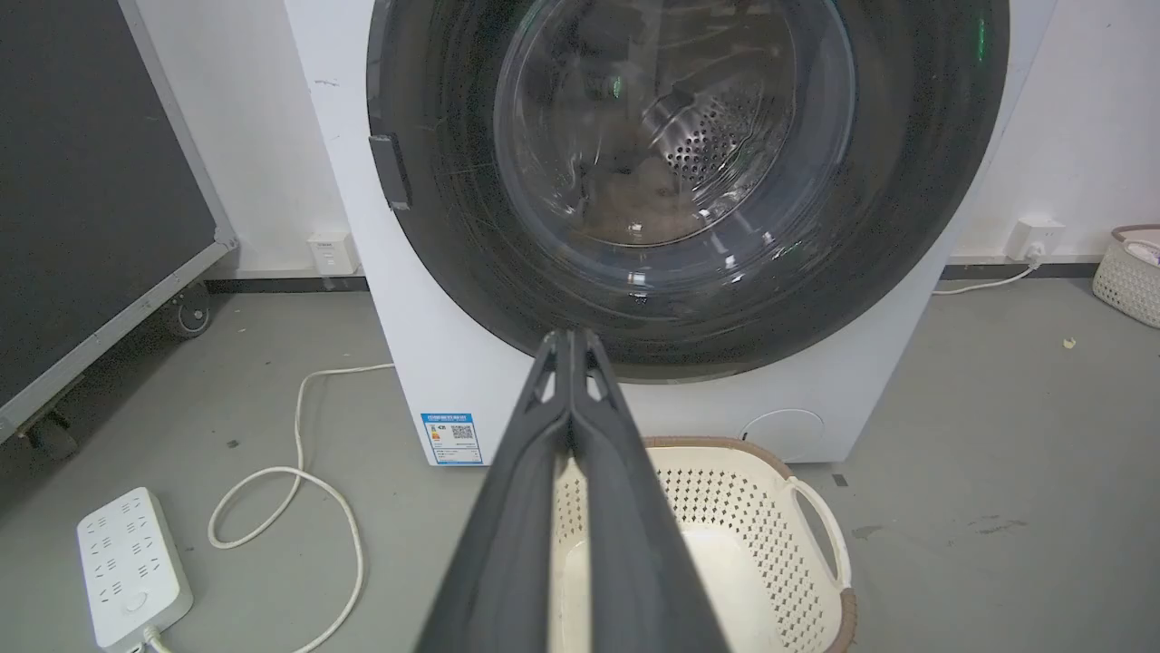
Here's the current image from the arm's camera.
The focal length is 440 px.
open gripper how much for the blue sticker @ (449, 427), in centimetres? 6.9
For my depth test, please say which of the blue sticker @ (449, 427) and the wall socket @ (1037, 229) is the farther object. wall socket
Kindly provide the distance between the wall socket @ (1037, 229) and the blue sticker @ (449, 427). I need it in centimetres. 132.8
